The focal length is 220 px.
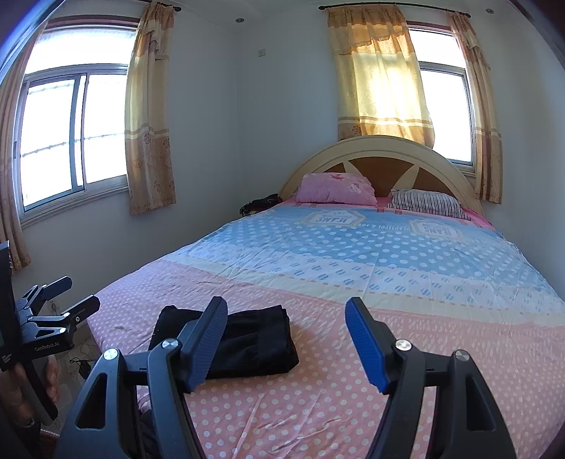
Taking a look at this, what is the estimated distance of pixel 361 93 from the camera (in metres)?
1.571

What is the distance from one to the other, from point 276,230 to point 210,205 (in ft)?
3.855

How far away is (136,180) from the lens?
126.2cm

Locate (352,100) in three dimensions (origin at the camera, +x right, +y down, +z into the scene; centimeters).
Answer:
(60.9, -115.1, 162.8)

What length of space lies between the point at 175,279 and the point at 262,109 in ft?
6.707

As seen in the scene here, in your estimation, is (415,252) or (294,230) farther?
(294,230)

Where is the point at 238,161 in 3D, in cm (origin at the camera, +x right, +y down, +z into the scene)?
(-48.6, -76.5, 234.7)

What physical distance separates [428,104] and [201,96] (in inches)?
82.31

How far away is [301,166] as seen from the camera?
2031 millimetres

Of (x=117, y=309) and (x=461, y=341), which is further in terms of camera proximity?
(x=117, y=309)

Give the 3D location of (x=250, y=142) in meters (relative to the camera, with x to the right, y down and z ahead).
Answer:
(-0.351, -0.959, 2.257)

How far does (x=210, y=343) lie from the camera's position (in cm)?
8.4

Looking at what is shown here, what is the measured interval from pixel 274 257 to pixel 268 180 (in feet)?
5.402

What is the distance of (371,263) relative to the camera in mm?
675

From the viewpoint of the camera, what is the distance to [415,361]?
0.059 meters

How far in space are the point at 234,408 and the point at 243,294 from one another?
0.331 m

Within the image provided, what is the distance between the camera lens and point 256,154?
227.5 centimetres

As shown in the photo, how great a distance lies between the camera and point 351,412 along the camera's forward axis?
0.714 feet

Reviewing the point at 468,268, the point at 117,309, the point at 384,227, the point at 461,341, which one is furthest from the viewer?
the point at 384,227

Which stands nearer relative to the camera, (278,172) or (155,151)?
(155,151)

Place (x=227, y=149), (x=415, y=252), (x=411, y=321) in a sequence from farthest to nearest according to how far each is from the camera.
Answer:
(x=227, y=149) > (x=415, y=252) > (x=411, y=321)

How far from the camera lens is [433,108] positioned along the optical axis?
1.378 m

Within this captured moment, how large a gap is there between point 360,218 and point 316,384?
1026mm
